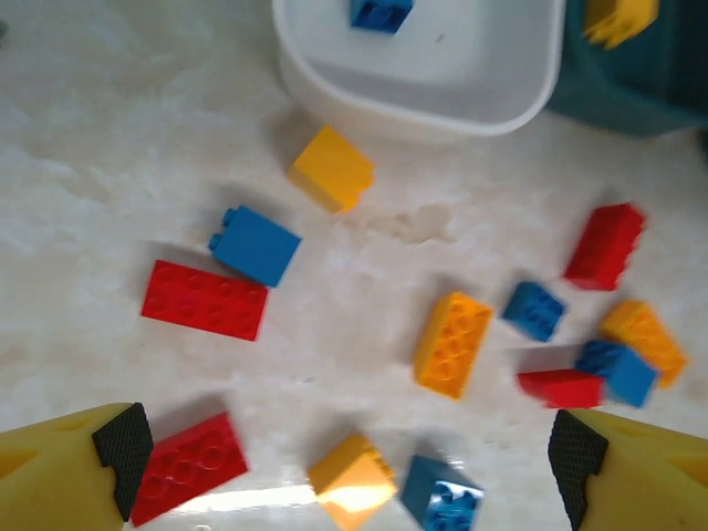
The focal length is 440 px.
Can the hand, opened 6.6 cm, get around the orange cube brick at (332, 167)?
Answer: Yes
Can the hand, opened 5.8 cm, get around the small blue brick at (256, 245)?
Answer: Yes
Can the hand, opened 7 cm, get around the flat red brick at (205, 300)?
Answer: Yes
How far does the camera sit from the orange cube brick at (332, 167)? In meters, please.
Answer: It's about 0.248 m away.
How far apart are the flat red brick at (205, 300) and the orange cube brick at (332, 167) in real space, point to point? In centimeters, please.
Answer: Estimated: 10.2 cm.
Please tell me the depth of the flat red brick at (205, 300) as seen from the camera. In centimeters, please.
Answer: I'd estimate 23.8 cm.
